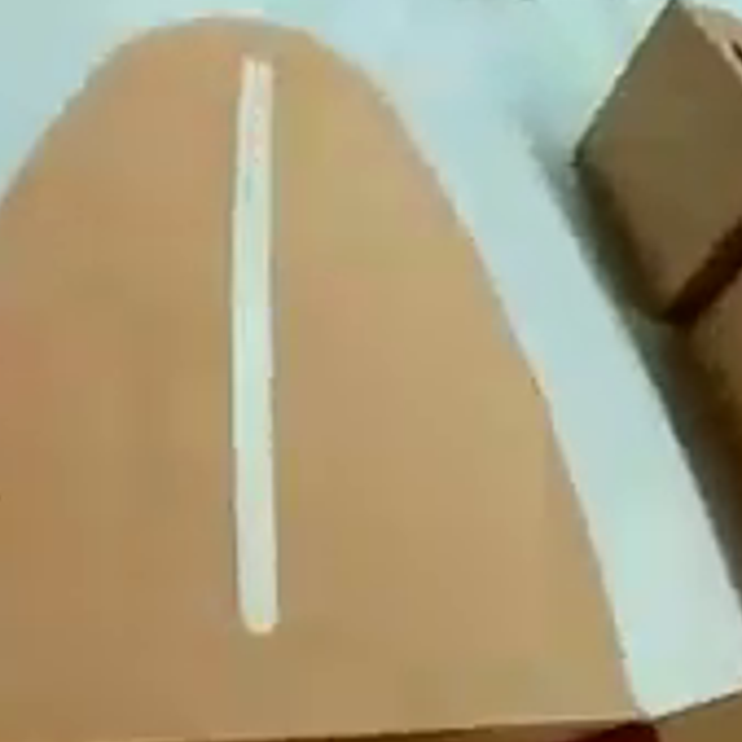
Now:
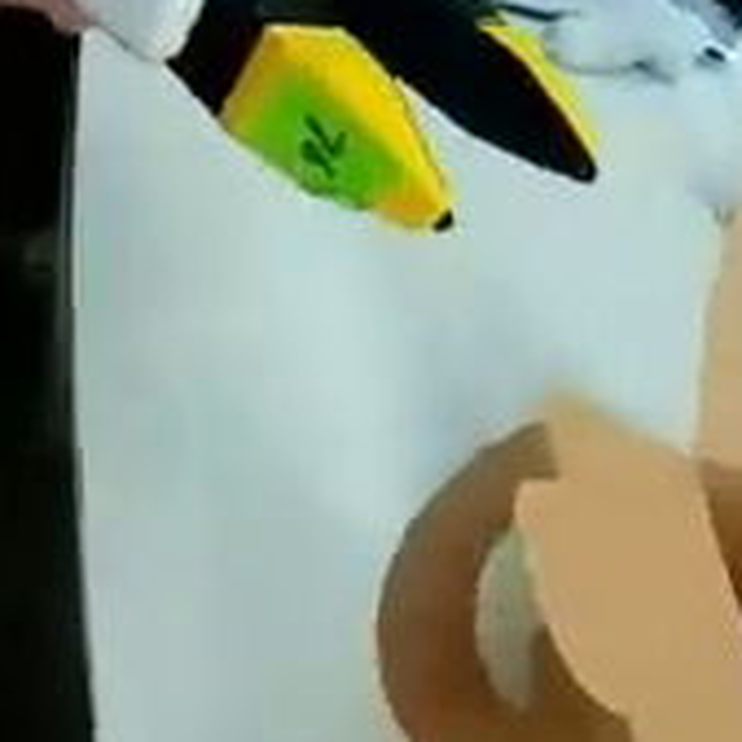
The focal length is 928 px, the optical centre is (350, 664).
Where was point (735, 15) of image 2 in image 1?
out of view
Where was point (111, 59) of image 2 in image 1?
out of view
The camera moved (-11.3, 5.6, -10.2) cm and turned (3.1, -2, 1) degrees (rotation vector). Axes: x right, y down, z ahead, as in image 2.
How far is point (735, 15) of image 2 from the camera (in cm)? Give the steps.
In image 1: out of view, so can't triangulate
Depth ≈ 51.2 cm
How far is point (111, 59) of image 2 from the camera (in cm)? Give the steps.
In image 1: out of view, so can't triangulate
Depth ≈ 34.2 cm
